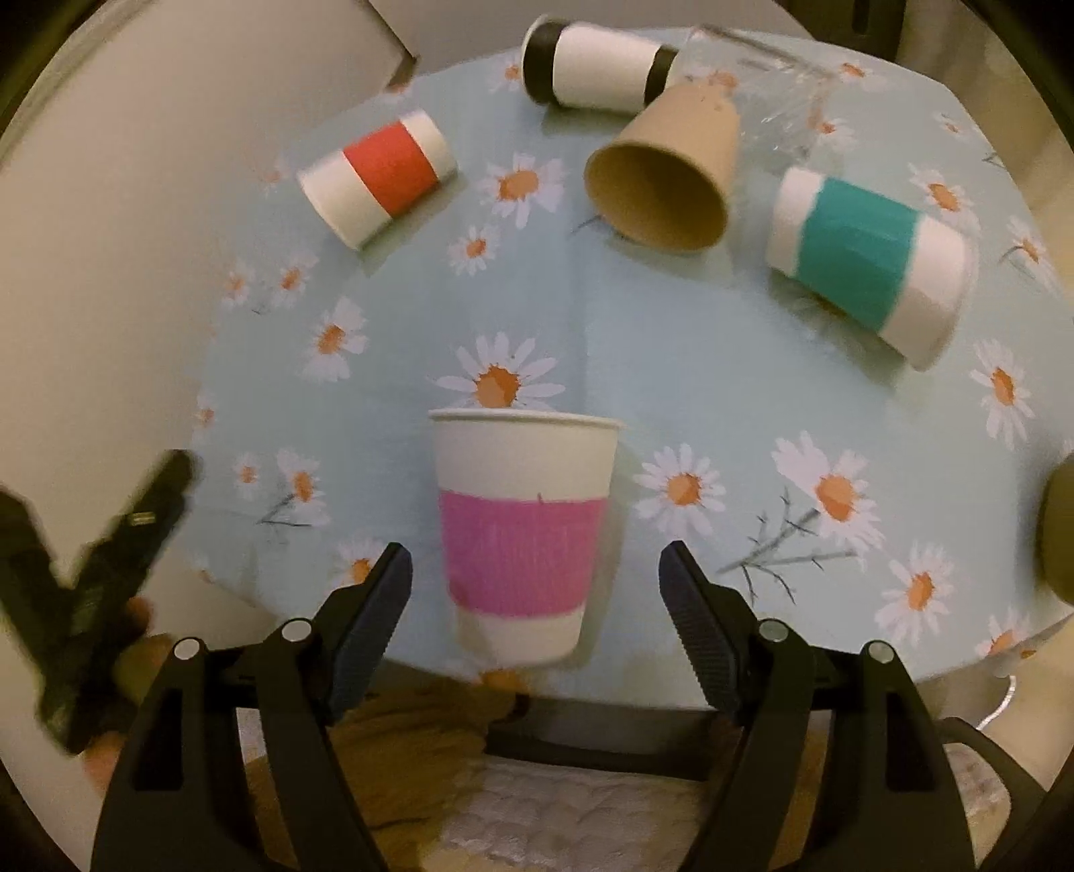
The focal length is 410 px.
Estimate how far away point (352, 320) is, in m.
0.248
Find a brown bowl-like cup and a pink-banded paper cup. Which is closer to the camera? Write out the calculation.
Brown bowl-like cup: at (662, 180), depth ≈ 17.1 cm
Pink-banded paper cup: at (523, 482), depth ≈ 12.9 cm
Compare the depths: 12.9 < 17.1
Closer: pink-banded paper cup
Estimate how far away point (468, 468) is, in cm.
13.4
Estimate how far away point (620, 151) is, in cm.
15.0
